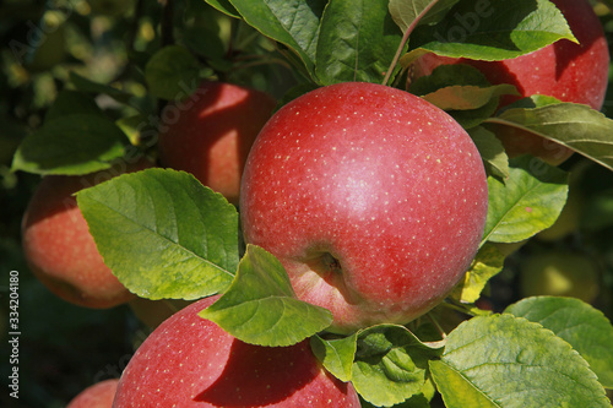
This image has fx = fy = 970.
More than 7.6 cm wide: is that true of the green leaf near (x=163, y=233)? True or false?
False.
width check, the large red apple near (x=365, y=202) vs 16 cm: is it wider
True or false?
False.
